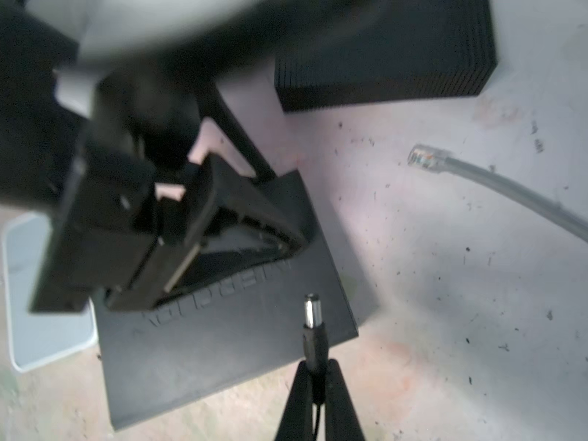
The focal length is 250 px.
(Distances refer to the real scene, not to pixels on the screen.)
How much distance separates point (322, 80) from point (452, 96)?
0.094 m

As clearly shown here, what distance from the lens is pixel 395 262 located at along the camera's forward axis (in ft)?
0.528

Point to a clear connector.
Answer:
(425, 156)

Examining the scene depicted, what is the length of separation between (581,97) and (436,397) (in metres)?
0.210

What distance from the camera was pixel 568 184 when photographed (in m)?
0.145

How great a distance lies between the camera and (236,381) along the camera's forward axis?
0.146 metres

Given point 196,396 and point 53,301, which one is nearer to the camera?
point 53,301

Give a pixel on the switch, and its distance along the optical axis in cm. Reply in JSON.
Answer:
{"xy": [224, 363], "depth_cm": 14.8}

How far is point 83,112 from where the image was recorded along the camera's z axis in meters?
0.069

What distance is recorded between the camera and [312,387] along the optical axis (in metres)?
0.082

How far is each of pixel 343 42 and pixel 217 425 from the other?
0.258 m

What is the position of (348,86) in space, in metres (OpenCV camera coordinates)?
(0.037, -0.084, 0.167)

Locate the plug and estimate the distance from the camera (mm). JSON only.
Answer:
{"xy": [312, 324], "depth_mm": 85}

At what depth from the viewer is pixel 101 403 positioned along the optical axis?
0.191 metres

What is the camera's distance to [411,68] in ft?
0.512

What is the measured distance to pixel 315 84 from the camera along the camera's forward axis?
6.66 inches

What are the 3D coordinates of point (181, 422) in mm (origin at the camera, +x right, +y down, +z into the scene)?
(-77, 131, 175)

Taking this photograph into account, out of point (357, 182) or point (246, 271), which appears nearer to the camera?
point (246, 271)

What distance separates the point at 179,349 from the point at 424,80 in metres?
0.222
